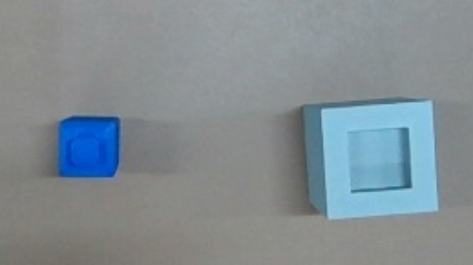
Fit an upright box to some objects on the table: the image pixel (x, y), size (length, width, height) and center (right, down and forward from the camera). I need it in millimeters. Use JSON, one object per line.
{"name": "small blue cube", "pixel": [88, 145], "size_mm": [48, 45, 76], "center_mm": [-122, 9, 598]}
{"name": "light blue square block", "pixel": [364, 158], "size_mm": [97, 92, 80], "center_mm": [108, 17, 617]}

